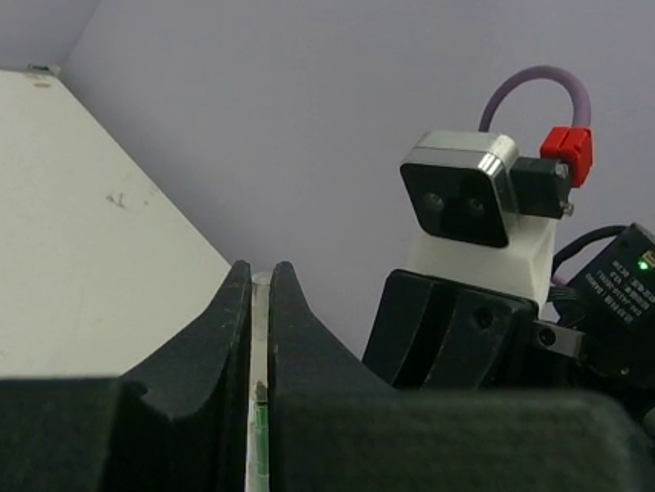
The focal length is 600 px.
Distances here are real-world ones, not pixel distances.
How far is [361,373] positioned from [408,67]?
67.6 centimetres

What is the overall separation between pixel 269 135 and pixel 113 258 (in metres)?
0.272

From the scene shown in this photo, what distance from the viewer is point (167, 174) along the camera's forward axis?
2.812ft

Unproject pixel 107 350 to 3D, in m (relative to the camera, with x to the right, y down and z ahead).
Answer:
(-0.201, 0.095, 0.538)

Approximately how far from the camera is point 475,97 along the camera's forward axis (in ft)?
2.267

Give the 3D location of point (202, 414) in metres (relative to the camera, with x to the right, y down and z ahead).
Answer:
(-0.013, 0.017, 0.061)

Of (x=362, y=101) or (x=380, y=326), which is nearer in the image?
(x=380, y=326)

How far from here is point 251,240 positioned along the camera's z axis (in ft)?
2.694

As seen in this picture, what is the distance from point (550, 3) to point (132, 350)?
570 mm

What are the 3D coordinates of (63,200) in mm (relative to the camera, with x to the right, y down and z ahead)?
(-297, -50, 650)

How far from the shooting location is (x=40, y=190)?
0.637 m

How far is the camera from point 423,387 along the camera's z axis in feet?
0.708

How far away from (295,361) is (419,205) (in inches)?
6.55

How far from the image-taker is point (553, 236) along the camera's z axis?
24.1 centimetres

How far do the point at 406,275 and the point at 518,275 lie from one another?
0.042 metres

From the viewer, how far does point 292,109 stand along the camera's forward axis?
774 mm

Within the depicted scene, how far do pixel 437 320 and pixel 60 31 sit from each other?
32.56 inches

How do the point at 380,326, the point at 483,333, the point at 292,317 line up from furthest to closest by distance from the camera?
the point at 380,326
the point at 483,333
the point at 292,317

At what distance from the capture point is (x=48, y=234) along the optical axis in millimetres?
595

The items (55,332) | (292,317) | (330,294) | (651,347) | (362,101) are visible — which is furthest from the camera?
(330,294)

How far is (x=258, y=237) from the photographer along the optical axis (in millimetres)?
817

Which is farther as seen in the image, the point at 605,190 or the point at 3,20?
the point at 3,20
